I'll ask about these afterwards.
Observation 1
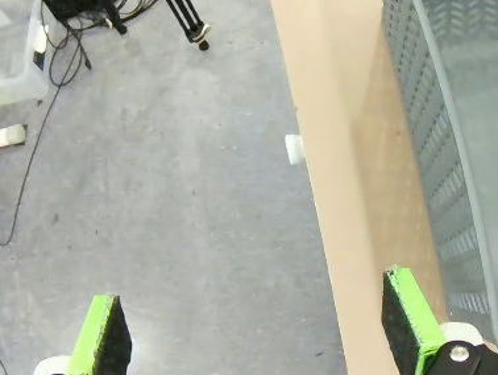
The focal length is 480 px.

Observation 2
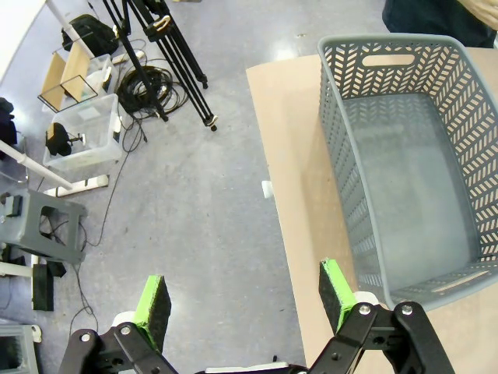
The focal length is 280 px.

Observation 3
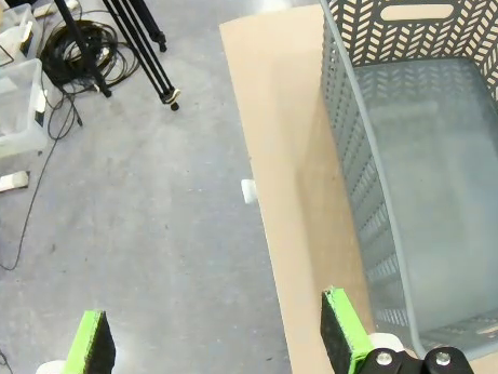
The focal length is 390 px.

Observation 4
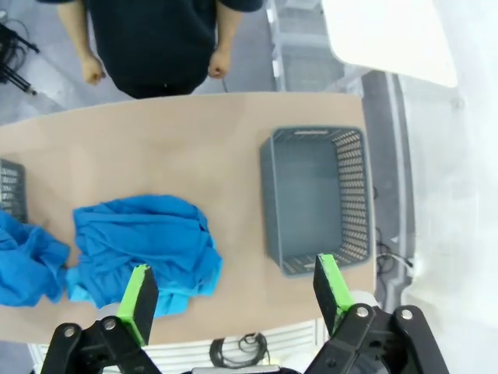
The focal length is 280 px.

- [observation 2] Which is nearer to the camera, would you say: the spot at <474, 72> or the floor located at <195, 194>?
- The spot at <474, 72>.
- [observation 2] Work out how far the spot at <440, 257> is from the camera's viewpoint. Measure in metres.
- Approximately 0.31 metres.
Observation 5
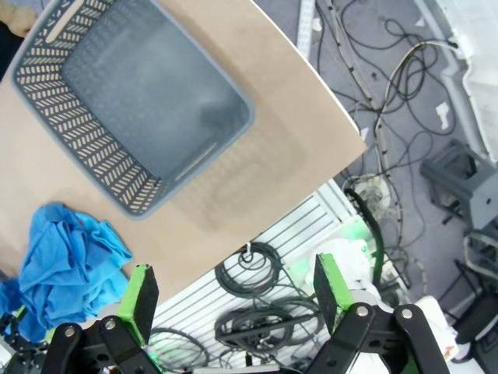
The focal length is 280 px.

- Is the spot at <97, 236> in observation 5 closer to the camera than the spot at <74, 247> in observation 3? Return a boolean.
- True
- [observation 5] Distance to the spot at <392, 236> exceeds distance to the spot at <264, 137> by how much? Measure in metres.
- Approximately 1.11 metres.
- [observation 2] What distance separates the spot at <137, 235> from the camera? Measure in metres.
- Approximately 1.32 metres.
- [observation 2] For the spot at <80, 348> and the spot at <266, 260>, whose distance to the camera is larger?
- The spot at <266, 260>.
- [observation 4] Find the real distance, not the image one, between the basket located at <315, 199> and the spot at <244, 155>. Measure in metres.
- Approximately 0.21 metres.
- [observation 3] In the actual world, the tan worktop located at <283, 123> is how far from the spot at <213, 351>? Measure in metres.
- Approximately 0.95 metres.
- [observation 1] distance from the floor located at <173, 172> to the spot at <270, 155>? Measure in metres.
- Approximately 0.28 metres.
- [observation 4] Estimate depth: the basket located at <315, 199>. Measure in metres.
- Approximately 0.69 metres.
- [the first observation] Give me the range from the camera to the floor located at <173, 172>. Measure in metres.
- Approximately 1.34 metres.
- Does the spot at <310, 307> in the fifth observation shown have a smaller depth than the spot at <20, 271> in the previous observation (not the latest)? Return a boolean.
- False
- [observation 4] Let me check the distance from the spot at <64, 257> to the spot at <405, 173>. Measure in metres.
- Approximately 1.94 metres.
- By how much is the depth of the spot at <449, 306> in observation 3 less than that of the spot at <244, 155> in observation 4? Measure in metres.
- 0.34 metres.
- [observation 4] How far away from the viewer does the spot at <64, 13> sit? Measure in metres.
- Approximately 0.47 metres.
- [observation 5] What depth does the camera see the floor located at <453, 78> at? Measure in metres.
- Approximately 1.16 metres.
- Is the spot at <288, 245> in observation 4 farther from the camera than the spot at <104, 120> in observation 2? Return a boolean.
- False
